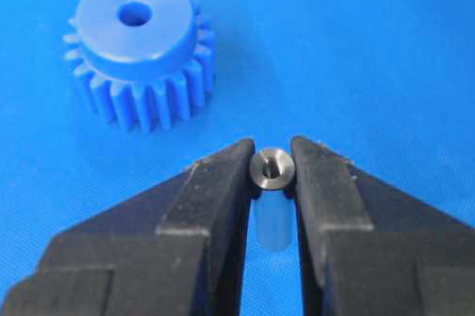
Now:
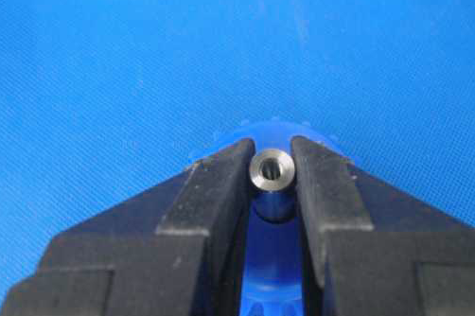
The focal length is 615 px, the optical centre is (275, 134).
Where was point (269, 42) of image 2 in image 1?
out of view
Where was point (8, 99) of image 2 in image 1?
out of view
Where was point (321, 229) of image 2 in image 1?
on the gripper
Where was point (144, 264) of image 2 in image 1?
on the gripper
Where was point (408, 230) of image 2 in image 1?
on the gripper
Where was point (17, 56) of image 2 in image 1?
out of view
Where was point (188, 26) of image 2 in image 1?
out of view
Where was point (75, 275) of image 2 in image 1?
on the gripper
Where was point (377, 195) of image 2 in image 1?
on the gripper
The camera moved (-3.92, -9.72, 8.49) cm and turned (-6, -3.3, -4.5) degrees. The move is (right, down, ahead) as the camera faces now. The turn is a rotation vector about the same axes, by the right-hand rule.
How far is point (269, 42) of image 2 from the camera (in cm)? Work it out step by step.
In image 1: out of view, so can't triangulate
Depth ≈ 23.8 cm
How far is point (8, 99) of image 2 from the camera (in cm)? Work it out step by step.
In image 1: out of view, so can't triangulate
Depth ≈ 22.2 cm
